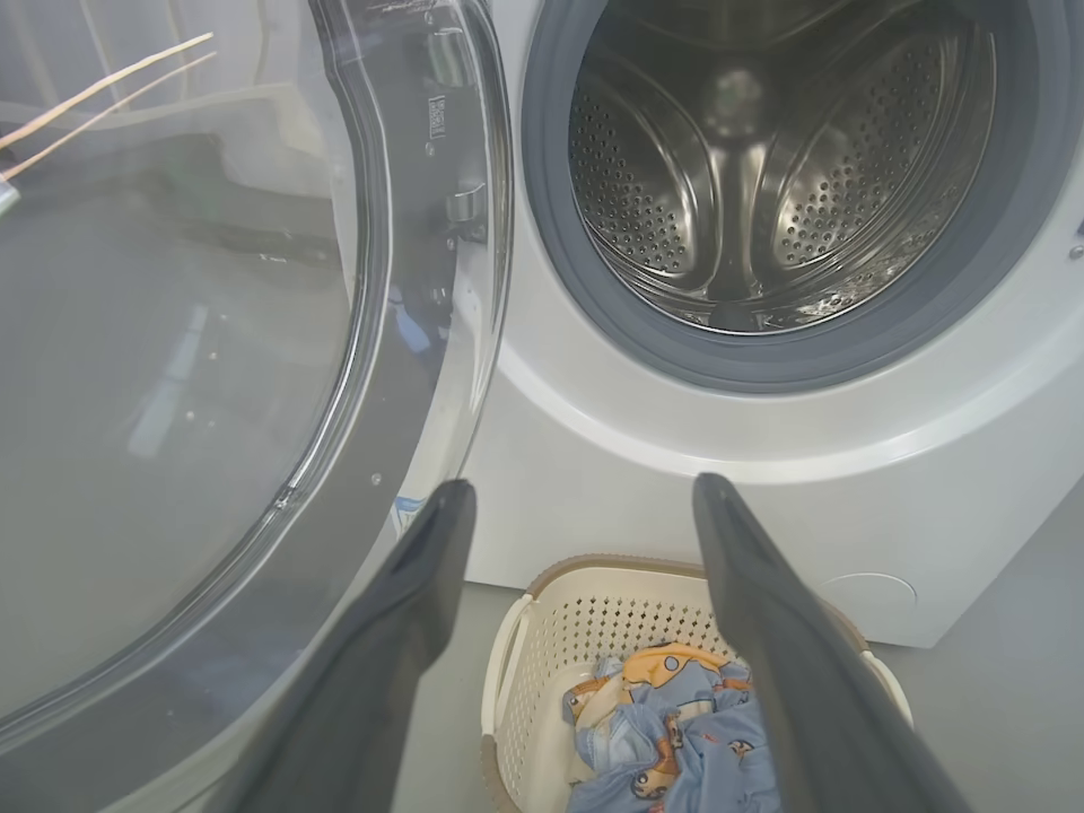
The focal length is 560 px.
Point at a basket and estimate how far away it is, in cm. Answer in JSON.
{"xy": [606, 605], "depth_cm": 49.4}
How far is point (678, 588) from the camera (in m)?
0.49
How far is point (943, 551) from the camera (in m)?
0.47
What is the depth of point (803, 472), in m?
0.45
